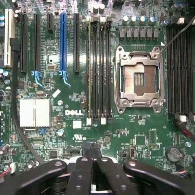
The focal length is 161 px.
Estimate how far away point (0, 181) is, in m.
0.239
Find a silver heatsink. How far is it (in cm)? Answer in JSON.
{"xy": [35, 113], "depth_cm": 23.9}
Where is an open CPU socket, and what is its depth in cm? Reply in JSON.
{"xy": [140, 79], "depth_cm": 24.5}
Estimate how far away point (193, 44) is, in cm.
24.8
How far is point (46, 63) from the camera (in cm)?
24.8
